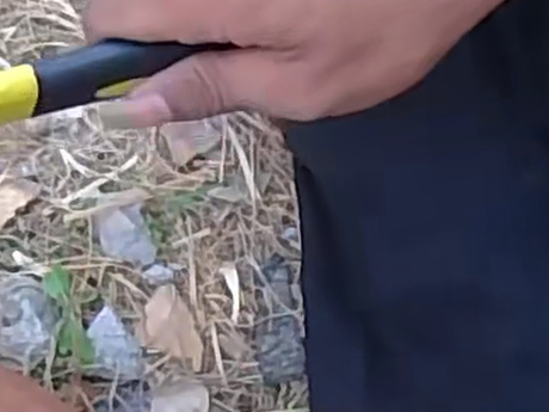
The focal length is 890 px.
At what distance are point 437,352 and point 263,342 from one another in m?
0.080

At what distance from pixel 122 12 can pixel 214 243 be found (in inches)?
6.66

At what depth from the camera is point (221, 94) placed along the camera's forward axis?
0.927ft

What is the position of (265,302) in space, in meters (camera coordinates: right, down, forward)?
(-0.005, 0.045, 0.413)

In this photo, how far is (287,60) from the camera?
0.271m

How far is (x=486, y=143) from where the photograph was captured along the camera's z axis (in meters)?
0.369

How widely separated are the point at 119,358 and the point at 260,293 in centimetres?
7.3

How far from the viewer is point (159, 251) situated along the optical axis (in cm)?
41.6

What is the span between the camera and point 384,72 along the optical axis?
27.6 centimetres

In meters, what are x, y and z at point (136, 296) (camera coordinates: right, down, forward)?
(-0.064, 0.042, 0.406)

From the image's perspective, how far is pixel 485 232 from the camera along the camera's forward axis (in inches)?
14.61

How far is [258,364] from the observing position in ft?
1.323

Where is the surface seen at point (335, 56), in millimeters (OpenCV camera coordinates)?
(18, -44, 268)

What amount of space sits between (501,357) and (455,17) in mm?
156

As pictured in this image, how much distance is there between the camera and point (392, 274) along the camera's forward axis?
14.83 inches

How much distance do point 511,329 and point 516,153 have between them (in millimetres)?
71

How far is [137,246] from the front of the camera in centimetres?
41.2
